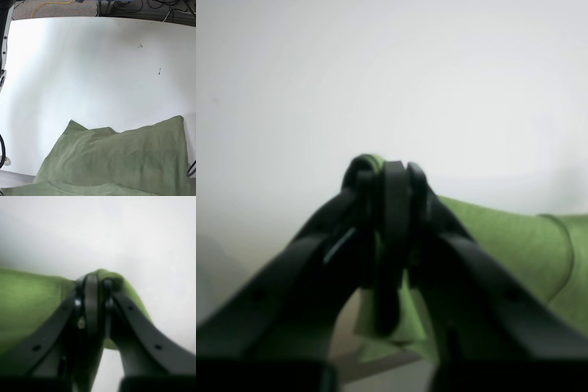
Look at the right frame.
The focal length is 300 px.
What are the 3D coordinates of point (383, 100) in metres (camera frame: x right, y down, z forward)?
(-0.009, -0.109, 0.337)

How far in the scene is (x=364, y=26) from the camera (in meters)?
0.32

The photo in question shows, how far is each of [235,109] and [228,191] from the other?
86 millimetres

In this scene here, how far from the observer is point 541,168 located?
1.348 ft

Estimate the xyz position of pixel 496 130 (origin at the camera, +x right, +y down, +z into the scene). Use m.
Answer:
(0.134, -0.083, 0.382)

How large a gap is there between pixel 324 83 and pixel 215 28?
112 mm

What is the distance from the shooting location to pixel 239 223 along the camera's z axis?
324 millimetres

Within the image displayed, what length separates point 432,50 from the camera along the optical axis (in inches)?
13.41

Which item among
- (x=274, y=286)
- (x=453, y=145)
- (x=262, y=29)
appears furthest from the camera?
(x=453, y=145)

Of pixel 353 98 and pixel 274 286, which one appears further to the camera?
pixel 353 98

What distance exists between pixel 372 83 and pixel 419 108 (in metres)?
0.06

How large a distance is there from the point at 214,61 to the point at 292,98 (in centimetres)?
7.8

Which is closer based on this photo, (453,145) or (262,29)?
(262,29)

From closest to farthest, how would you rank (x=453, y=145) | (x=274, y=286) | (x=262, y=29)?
(x=274, y=286) < (x=262, y=29) < (x=453, y=145)

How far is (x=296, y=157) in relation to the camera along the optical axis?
12.80 inches

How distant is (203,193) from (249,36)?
167 millimetres

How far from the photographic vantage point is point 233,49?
0.29 metres

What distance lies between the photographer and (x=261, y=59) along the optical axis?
0.30 meters

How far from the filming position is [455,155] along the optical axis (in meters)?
0.37

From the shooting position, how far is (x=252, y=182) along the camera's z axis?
1.046 feet

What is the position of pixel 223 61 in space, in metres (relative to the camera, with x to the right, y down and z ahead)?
(-0.166, -0.132, 0.289)

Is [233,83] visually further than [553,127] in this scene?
No

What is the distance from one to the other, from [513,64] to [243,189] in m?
0.35
